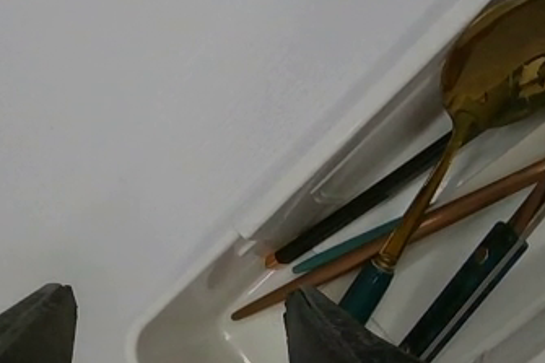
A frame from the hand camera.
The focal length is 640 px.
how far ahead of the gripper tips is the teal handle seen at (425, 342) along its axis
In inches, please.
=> 1.0
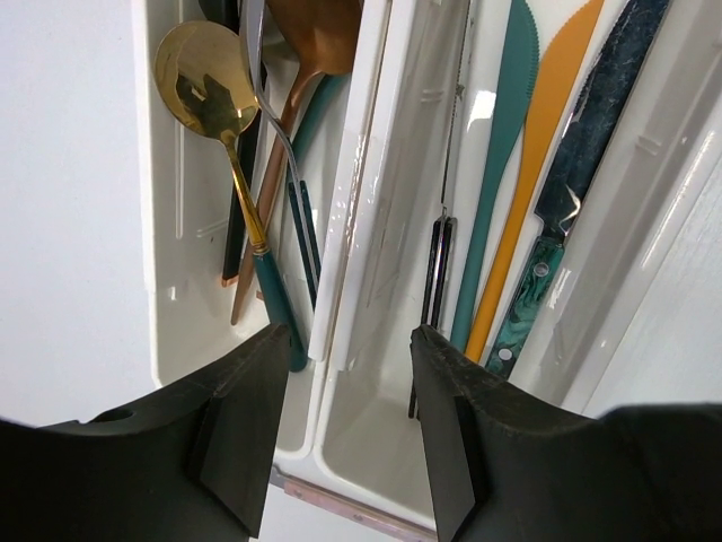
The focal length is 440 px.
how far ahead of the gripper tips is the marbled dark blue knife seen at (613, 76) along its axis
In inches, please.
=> 2.8
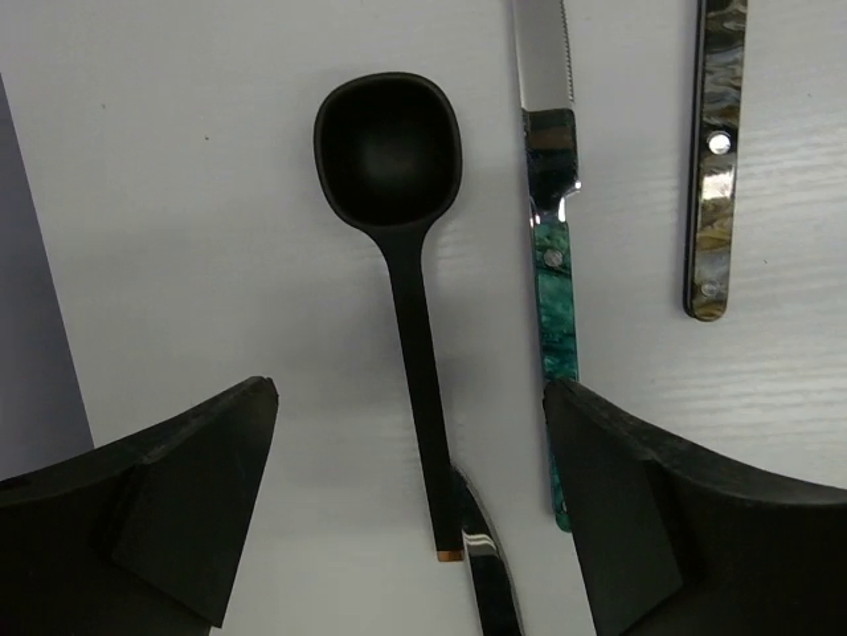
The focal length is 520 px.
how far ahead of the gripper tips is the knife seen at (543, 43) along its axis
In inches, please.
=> 3.8
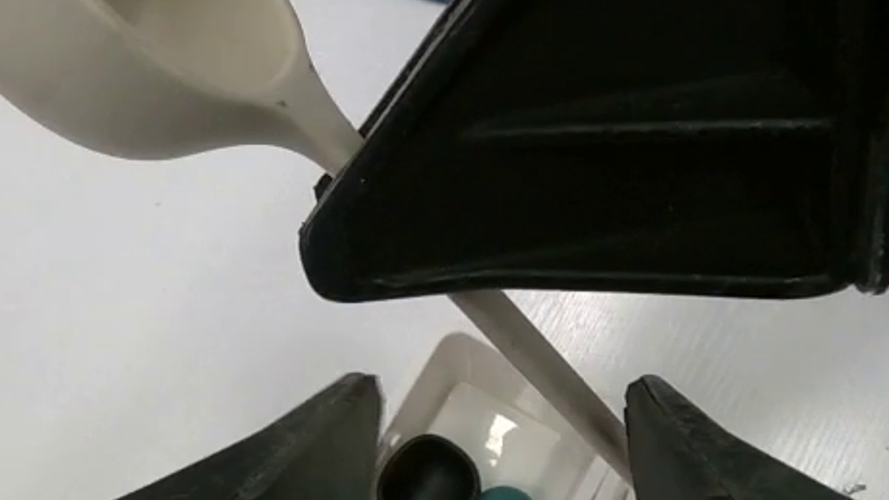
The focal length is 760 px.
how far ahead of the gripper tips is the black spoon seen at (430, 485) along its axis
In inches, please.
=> 3.0
